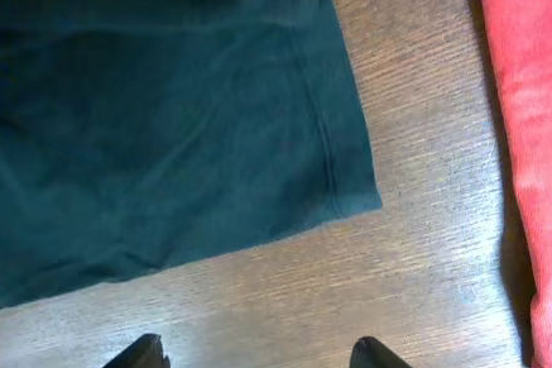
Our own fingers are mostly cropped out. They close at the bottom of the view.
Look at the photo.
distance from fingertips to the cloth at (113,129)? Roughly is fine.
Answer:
7 inches
